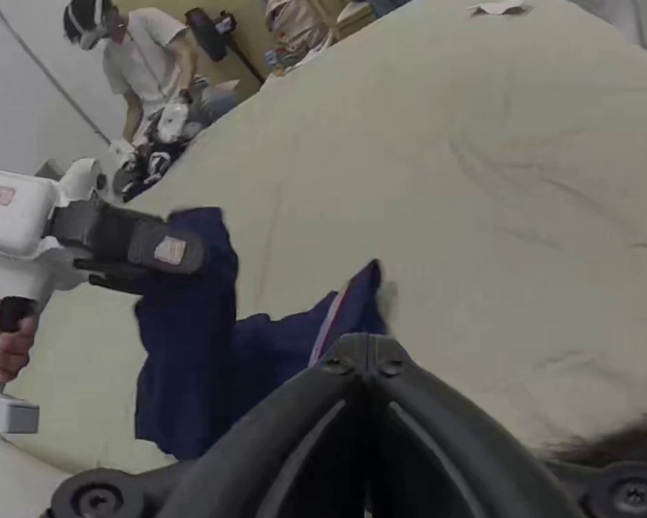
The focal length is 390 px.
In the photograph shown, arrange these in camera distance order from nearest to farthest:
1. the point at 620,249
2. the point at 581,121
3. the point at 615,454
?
the point at 615,454, the point at 620,249, the point at 581,121

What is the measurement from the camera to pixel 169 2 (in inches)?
73.23

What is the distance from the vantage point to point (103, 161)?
194.1cm

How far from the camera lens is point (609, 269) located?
10.12 inches

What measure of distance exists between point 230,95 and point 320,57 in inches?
28.03

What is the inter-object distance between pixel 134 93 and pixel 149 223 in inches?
69.98

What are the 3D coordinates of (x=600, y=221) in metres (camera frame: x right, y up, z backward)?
(0.240, 0.022, -0.281)

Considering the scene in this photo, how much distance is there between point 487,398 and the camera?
0.273 m

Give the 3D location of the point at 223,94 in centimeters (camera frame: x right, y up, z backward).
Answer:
(-46.4, 71.3, -159.5)

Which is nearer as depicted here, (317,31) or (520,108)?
(520,108)

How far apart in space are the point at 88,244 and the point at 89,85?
234.3 centimetres

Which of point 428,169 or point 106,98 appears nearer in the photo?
point 428,169

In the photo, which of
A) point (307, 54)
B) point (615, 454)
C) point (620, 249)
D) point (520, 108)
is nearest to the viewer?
point (615, 454)

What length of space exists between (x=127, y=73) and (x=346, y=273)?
5.584 ft

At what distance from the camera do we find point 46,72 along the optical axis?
1.670 m

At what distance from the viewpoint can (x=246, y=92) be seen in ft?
6.770

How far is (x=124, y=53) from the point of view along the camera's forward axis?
1.479 m

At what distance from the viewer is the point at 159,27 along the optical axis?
4.686 ft

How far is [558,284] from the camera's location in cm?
28.2

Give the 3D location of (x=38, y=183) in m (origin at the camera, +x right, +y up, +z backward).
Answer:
(-0.207, 0.042, -0.231)

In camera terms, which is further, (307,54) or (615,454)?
(307,54)

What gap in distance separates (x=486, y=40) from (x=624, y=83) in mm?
312

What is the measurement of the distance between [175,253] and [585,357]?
0.970 feet
